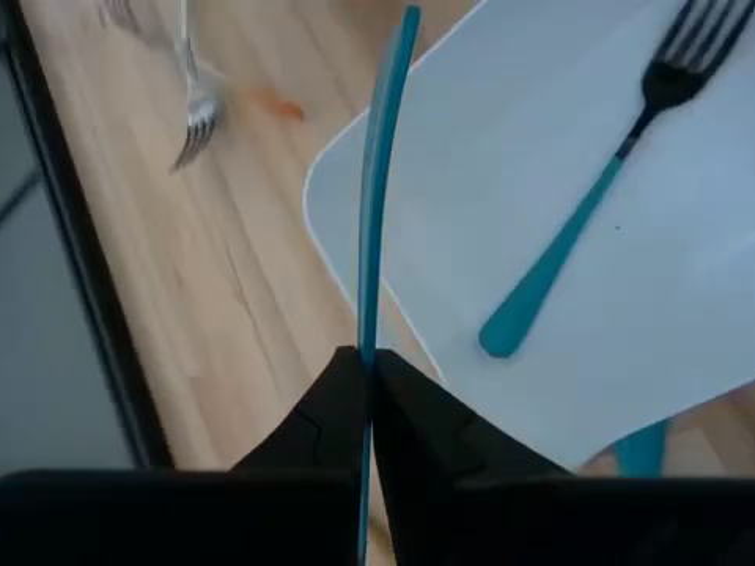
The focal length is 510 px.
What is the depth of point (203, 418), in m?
0.330
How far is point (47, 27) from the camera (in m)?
0.415
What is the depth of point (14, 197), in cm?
201.2
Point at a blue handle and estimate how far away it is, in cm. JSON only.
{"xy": [505, 329], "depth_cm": 22.1}
